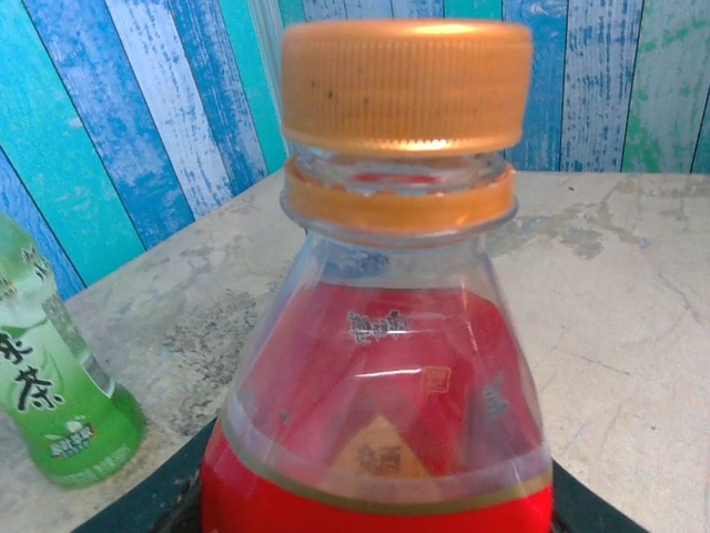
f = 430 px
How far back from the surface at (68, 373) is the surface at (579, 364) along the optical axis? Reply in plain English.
The surface at (579, 364) sits 4.8 cm further back.
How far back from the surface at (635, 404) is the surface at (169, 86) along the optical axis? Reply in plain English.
The surface at (169, 86) sits 35.8 cm further back.
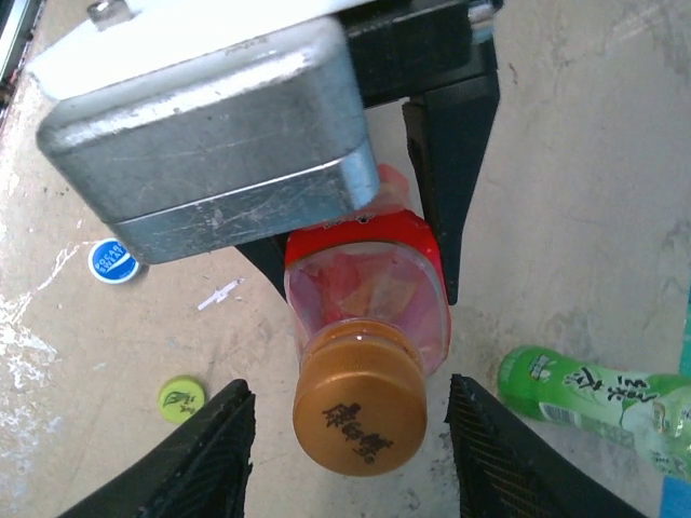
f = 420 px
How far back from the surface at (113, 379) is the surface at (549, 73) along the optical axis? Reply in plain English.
The surface at (549, 73) sits 16.1 cm further back.
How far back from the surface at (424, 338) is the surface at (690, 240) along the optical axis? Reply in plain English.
The surface at (690, 240) sits 39.8 cm further back.
